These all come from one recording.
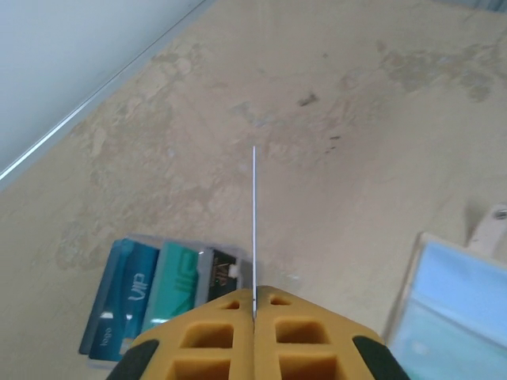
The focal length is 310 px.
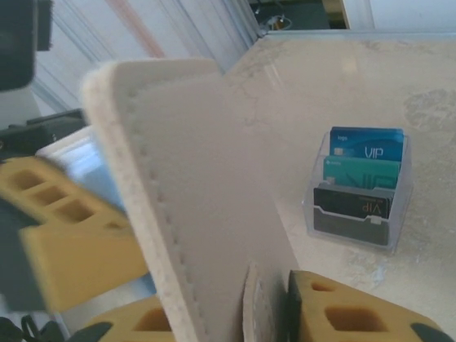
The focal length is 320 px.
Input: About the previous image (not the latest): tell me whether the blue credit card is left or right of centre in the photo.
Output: Left
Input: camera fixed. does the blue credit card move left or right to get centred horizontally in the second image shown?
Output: Left
